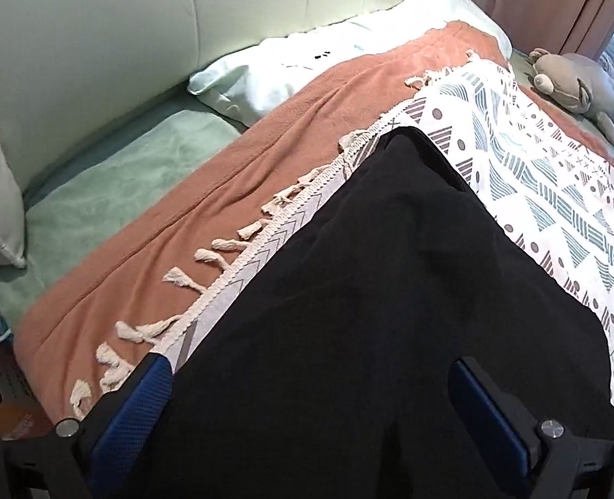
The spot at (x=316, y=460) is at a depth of 0.113 m.
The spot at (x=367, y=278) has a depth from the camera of 0.164 m.
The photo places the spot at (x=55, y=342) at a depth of 0.205 m.
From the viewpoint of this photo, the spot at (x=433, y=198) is 0.206 m away.
